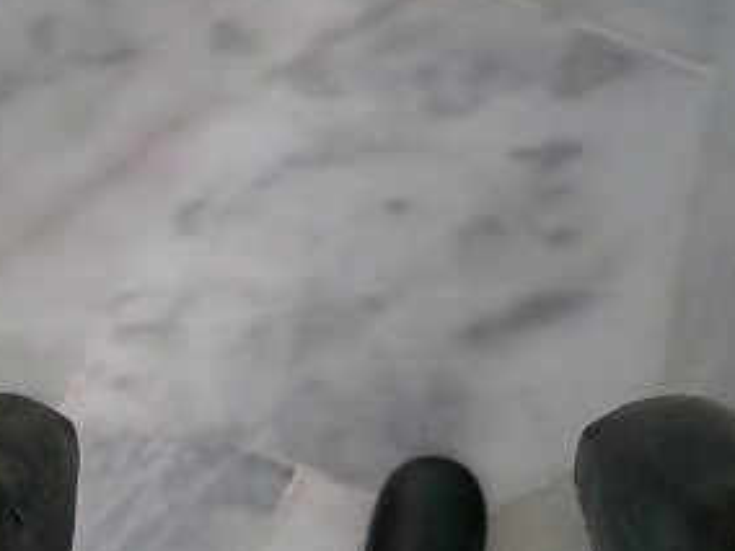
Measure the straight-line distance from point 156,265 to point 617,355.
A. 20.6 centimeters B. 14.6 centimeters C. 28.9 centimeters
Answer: C. 28.9 centimeters
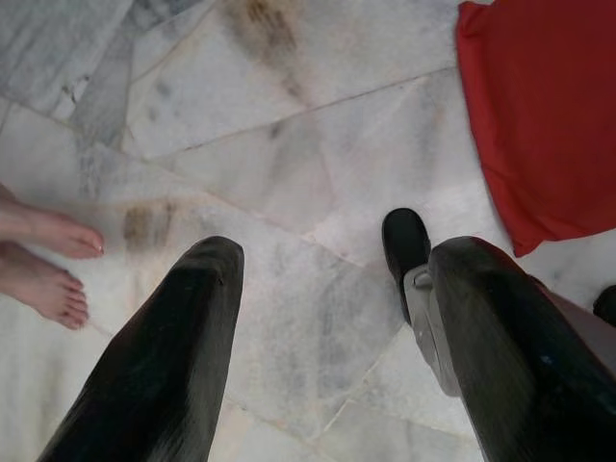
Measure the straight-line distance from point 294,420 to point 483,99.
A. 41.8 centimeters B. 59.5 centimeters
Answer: B. 59.5 centimeters
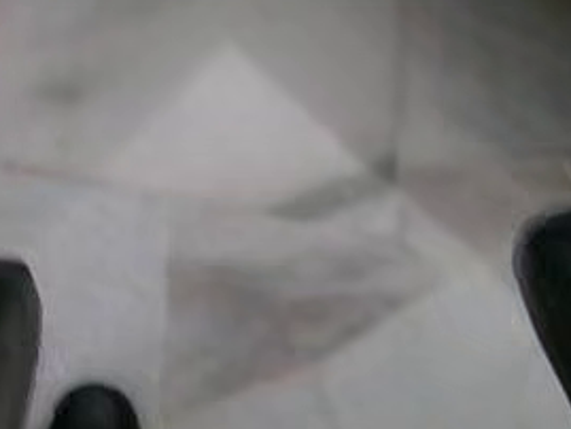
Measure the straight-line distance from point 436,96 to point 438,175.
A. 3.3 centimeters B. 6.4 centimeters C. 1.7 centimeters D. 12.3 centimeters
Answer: B. 6.4 centimeters
